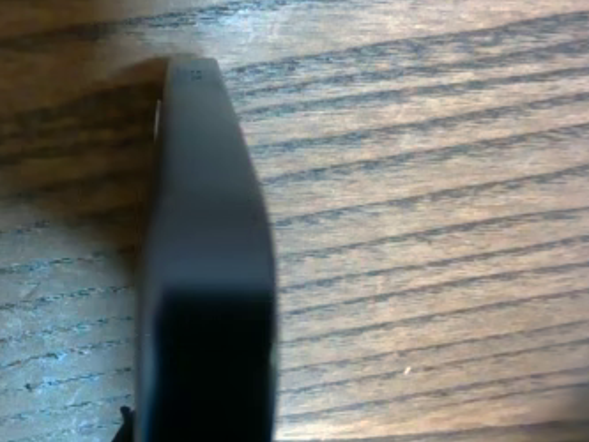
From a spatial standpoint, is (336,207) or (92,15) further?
(336,207)

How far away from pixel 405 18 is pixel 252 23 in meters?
0.028

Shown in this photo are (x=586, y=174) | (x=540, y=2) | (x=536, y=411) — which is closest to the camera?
(x=540, y=2)

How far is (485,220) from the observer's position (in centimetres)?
12.9

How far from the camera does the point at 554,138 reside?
12.6 cm

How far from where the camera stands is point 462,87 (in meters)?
0.115

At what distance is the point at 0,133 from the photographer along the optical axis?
0.089 metres

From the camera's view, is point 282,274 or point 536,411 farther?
point 536,411

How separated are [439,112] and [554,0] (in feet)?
0.089

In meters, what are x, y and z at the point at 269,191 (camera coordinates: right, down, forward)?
(-0.005, -0.005, 0.110)

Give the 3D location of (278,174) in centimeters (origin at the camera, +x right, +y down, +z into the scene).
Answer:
(-0.3, -0.9, 10.9)

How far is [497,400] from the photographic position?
155mm

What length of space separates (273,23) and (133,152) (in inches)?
1.26

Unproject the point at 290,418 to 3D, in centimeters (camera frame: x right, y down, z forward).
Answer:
(-0.1, 4.6, 13.6)

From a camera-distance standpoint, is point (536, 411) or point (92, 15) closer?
point (92, 15)

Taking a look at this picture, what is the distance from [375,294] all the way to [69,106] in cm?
7.4

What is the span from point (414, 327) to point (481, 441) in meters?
0.047

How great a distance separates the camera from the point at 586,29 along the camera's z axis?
0.388 ft

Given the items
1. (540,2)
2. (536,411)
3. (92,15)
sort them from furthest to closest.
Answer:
(536,411), (540,2), (92,15)

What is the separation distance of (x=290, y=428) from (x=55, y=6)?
0.104 metres

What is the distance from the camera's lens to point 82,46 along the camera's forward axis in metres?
0.088

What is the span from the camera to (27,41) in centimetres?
8.5

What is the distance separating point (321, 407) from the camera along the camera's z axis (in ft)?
0.449
